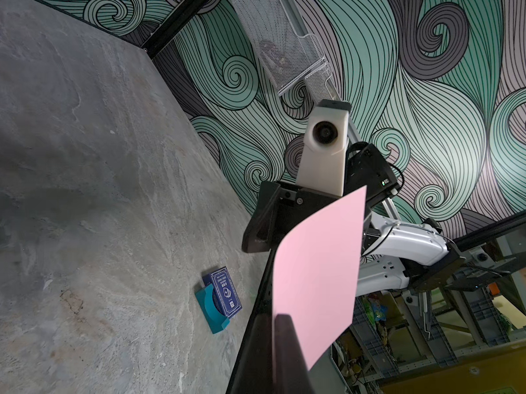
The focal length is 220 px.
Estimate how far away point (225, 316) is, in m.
0.409
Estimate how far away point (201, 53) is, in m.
0.697
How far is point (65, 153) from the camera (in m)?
0.320
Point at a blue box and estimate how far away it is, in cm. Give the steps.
Location: (227, 304)
Opposite edges: (213, 272), (234, 314)
Span in pixels = √((234 − 213)² + (314 − 272)²) = 47 px
True span ≈ 8.9 cm
Distance from the camera = focal length × true span / span in pixels = 220 × 8.9 / 47 = 41.7 cm
